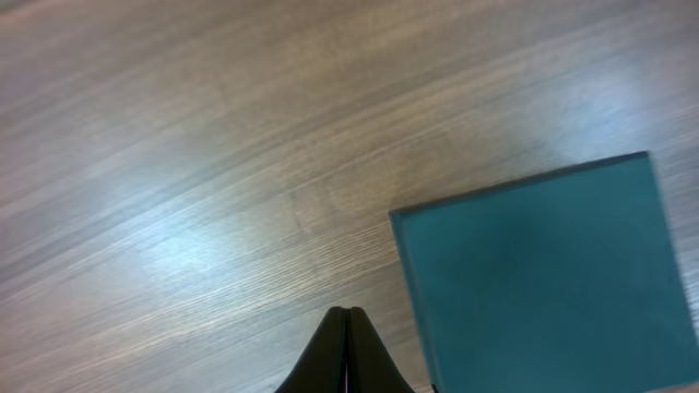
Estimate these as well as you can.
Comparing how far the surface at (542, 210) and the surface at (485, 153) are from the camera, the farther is the surface at (485, 153).
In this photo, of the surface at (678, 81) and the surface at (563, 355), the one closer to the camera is the surface at (563, 355).
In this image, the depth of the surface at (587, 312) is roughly 27 centimeters.
